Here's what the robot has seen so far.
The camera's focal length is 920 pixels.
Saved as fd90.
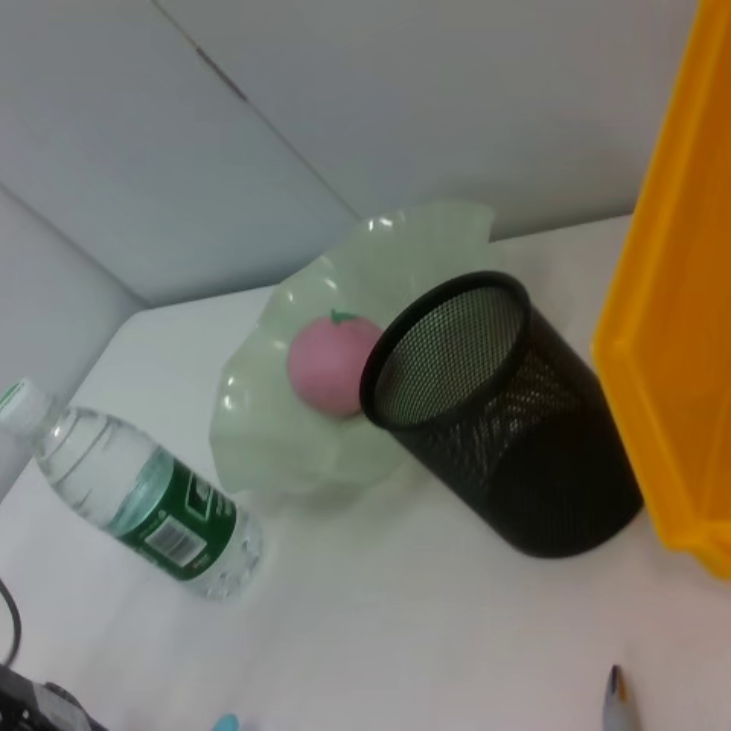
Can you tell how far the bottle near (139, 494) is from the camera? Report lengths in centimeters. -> Maybe 51.4cm.
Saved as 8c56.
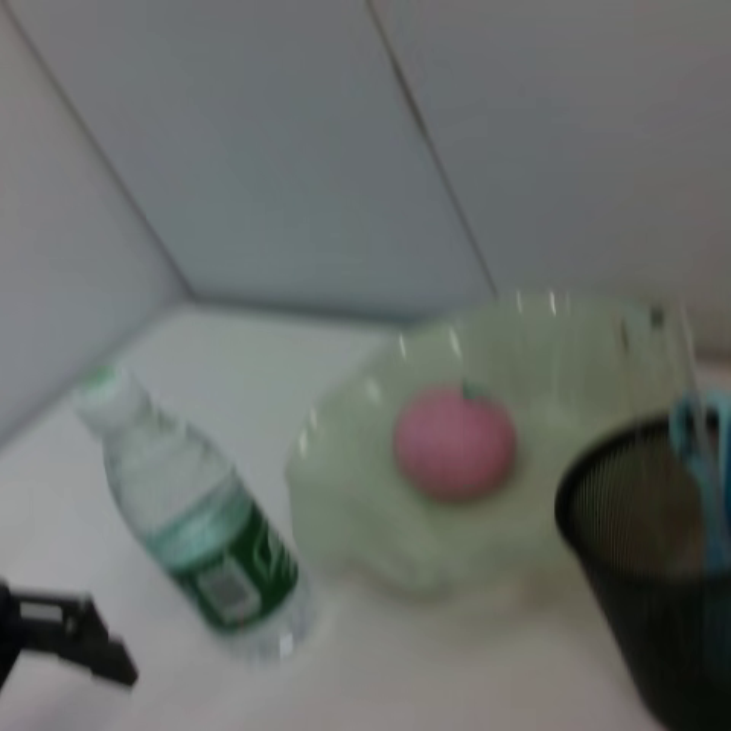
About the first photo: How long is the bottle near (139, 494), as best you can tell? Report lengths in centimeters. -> Approximately 18.3cm.
